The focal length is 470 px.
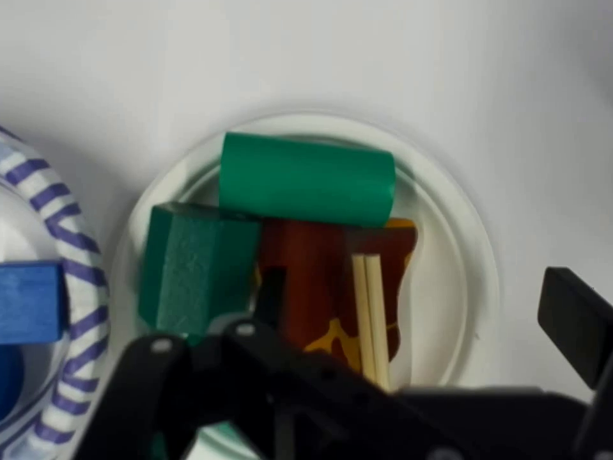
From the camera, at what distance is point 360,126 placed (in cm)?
18.5

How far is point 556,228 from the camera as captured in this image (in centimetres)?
20.6

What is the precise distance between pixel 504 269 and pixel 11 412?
0.687 feet

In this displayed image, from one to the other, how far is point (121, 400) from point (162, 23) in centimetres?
16.4

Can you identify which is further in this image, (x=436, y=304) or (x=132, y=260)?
(x=436, y=304)

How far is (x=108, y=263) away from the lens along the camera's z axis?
200 millimetres

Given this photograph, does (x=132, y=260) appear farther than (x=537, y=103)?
No

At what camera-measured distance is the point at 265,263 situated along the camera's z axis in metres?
0.172

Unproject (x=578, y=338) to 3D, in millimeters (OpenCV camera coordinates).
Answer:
(79, 31, 133)

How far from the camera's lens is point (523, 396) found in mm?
93

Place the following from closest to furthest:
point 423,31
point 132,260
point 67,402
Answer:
1. point 67,402
2. point 132,260
3. point 423,31

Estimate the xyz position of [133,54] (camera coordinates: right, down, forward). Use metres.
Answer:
(-0.073, -0.074, 0.201)

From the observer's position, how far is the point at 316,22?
0.660ft

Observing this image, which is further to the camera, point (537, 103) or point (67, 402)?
point (537, 103)

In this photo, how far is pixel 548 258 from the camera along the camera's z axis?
0.206 meters

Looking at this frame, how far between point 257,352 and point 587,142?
0.591ft

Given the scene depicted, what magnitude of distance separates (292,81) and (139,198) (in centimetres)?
8.0

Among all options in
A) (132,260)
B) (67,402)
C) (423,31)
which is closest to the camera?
(67,402)

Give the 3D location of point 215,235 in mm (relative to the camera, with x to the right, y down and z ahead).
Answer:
(-29, 2, 152)

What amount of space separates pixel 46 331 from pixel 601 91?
0.248 meters

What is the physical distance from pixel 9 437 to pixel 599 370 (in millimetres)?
193

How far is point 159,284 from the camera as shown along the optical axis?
0.159 meters

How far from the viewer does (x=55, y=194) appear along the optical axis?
0.517 feet
